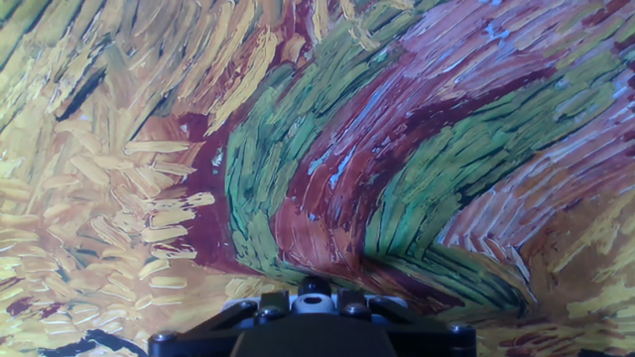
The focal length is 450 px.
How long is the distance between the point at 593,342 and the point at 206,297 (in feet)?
1.18

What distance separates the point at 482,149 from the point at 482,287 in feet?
0.41

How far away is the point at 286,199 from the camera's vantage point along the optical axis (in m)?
0.41

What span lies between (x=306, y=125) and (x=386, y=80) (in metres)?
0.08

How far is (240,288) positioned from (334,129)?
0.17 m

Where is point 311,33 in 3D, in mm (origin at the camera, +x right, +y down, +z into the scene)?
(-9, -126, 398)

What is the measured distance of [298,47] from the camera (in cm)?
39.9

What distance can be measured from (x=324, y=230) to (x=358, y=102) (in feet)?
0.40

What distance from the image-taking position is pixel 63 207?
40.6cm

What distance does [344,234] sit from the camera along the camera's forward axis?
16.23 inches

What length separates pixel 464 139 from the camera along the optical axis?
0.40m

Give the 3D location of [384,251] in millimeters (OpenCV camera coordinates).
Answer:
(58, 70, 412)

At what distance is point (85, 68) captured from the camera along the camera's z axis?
1.297ft

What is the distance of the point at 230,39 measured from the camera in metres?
0.40

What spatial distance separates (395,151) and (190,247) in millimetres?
208

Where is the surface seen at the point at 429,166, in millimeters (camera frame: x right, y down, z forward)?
(98, -8, 407)

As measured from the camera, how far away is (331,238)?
413 millimetres

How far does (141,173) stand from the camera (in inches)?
15.98
